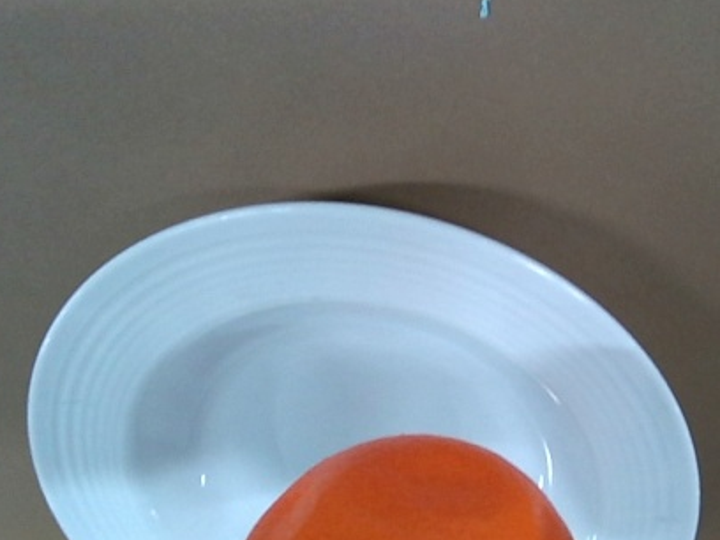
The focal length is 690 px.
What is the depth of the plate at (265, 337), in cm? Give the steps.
Physical size: about 20.1 cm
Opposite edges: (29, 420), (681, 415)
Size in the image = sqrt((681 - 29)^2 + (420 - 415)^2) = 652 px
Distance from the camera = focal length * physical size / size in the image = 690 * 20.1 / 652 = 21.3 cm
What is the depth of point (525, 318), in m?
0.19
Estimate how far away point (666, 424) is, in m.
0.20
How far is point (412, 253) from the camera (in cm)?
18.0
